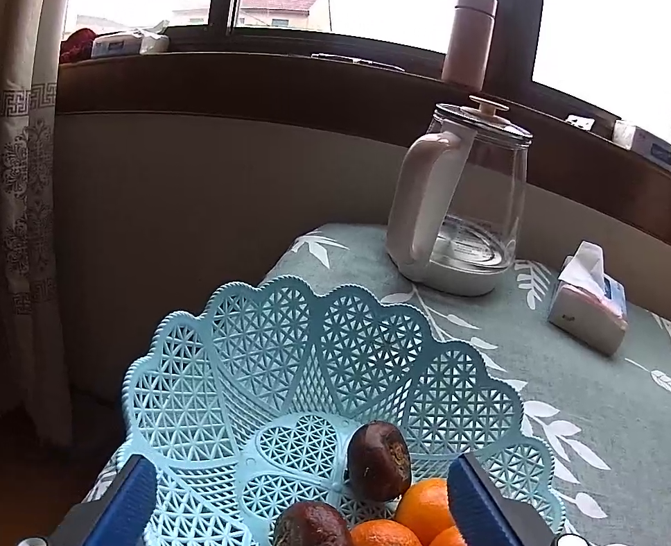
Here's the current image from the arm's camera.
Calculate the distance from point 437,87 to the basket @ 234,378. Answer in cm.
In the real scene, point 437,87 and the basket @ 234,378 are separated by 54.1 centimetres, point to point.
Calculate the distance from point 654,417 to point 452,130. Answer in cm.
In the real scene, point 654,417 and point 452,130 are separated by 34.2 centimetres, point to point.
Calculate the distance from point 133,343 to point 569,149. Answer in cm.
In the real scene, point 133,343 and point 569,149 are separated by 94.2 centimetres, point to point.
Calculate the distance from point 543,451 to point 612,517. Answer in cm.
In the real scene, point 543,451 and point 612,517 are separated by 10.1 centimetres, point to point.
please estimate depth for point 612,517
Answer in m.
In camera coordinates, point 612,517 has a depth of 0.212 metres.
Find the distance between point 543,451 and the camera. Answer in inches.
Point 543,451 is at a depth of 7.9 inches.
